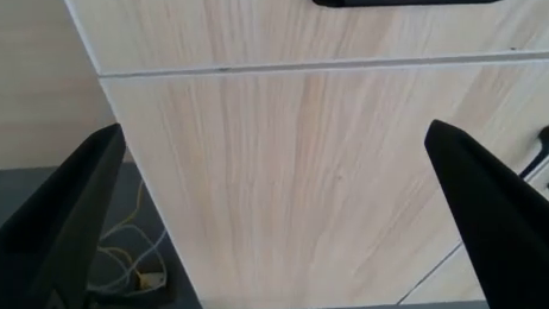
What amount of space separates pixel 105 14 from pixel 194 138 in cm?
15.6

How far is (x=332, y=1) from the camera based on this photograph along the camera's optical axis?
270 mm

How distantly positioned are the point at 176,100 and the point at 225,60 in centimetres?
6.2

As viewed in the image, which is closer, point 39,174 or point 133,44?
point 133,44

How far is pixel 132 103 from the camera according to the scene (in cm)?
34.7

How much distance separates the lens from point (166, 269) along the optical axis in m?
1.001

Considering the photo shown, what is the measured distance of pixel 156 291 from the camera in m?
0.971

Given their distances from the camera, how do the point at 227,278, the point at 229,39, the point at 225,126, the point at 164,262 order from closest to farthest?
the point at 229,39 < the point at 225,126 < the point at 227,278 < the point at 164,262

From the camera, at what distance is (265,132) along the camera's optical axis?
0.391 metres

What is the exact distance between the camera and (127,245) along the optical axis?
102.4 centimetres

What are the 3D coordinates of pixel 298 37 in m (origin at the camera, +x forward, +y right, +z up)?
(0.314, 0.019, 0.095)

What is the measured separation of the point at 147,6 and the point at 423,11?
0.204 metres

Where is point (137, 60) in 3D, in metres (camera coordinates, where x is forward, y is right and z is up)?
(0.307, -0.113, 0.077)

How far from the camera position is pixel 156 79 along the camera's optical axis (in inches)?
12.80

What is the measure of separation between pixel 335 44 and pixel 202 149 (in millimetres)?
174

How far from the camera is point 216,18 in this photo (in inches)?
11.24

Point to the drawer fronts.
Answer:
[346, 80]
